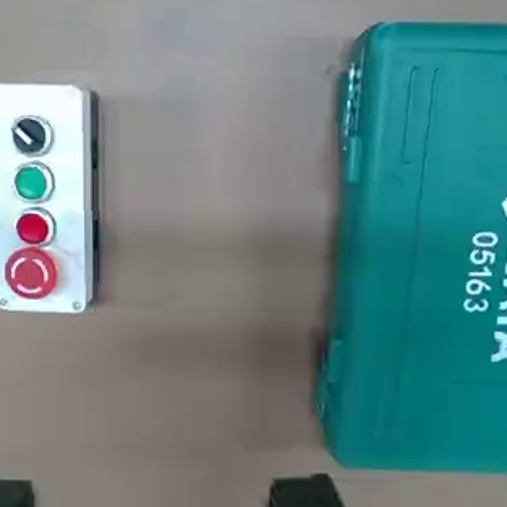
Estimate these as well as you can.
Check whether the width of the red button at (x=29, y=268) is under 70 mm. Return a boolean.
True

